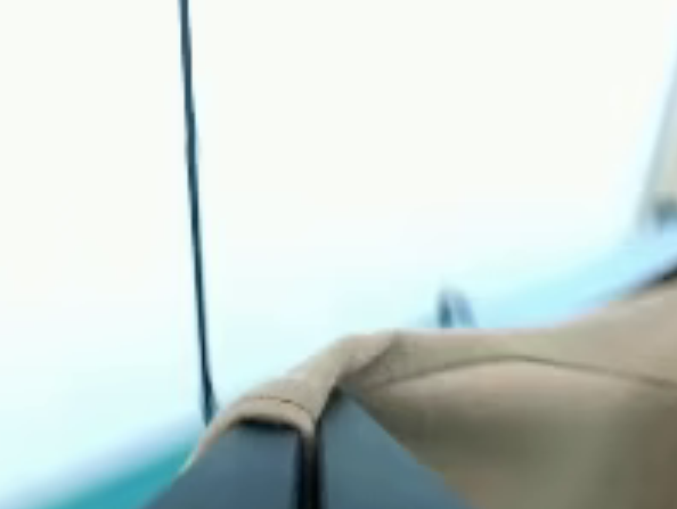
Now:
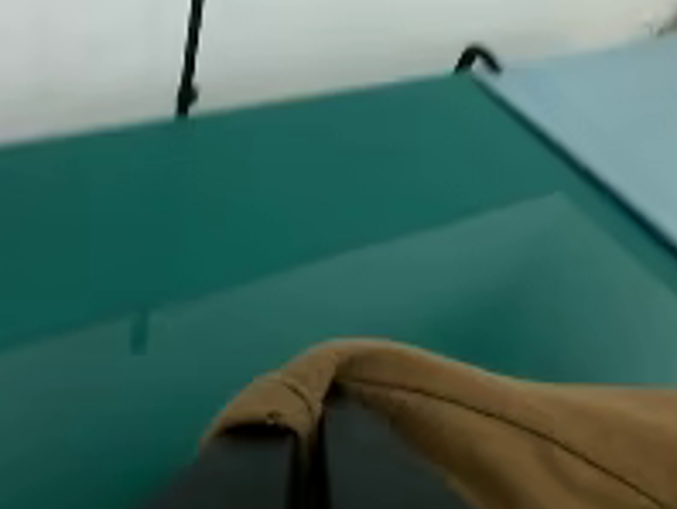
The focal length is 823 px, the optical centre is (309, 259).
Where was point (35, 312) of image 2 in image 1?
out of view
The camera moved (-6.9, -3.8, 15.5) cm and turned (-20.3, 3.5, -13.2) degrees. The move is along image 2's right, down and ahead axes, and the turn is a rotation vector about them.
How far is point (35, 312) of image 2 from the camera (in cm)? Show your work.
Match in image 1: out of view, so can't triangulate
Depth ~ 80.5 cm
